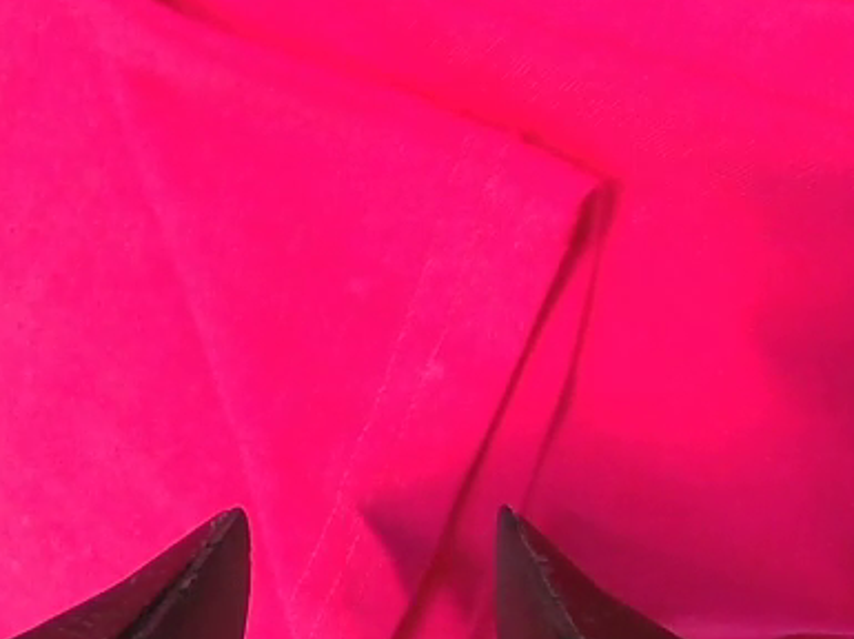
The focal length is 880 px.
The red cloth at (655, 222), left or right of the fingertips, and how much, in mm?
Looks like 46 mm to the right.
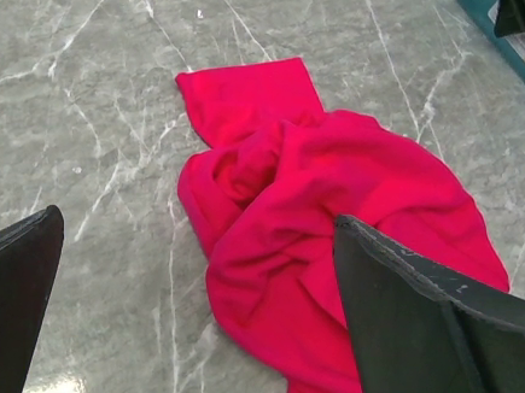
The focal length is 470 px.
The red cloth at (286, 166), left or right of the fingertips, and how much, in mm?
Looks like 58 mm to the right.
